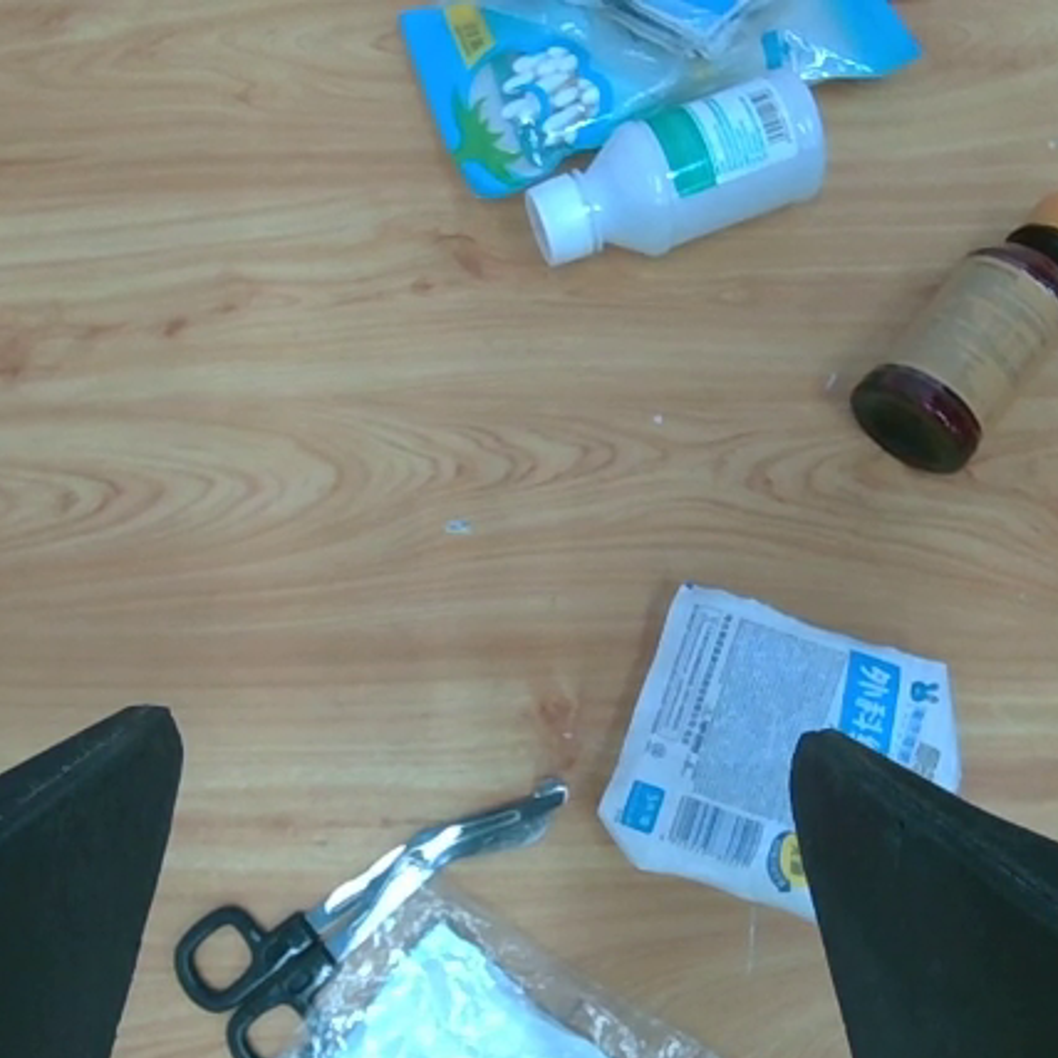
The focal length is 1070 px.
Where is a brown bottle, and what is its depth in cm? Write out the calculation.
Position in the image: (994, 323)
Edge pixels: (944, 282), (1038, 363)
Span in the image = √((1038 - 944)² + (363 - 282)²) = 124 px
Physical span ≈ 4.0 cm
Distance = focal length · physical span / span in the image = 1070 · 4.0 / 124 = 34.5 cm
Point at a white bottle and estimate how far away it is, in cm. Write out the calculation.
Position in the image: (709, 162)
Edge pixels: (533, 230), (818, 123)
Span in the image = √((818 - 533)² + (230 - 123)²) = 304 px
Physical span ≈ 10.2 cm
Distance = focal length · physical span / span in the image = 1070 · 10.2 / 304 = 35.9 cm
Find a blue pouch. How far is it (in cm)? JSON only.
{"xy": [533, 68], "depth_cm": 39.8}
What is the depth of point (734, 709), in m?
0.355
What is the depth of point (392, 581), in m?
0.388
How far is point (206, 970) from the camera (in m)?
0.370
